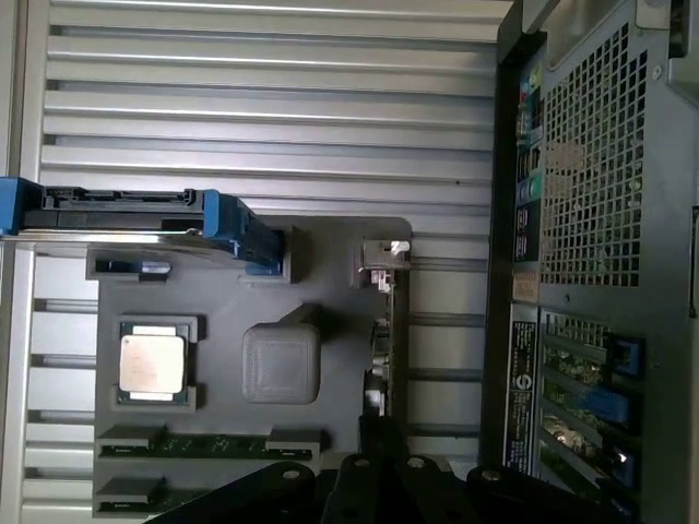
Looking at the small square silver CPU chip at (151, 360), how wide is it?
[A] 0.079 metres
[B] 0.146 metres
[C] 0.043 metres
[C]
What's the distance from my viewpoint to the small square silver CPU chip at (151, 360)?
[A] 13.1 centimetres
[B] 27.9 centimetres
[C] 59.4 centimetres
[B]
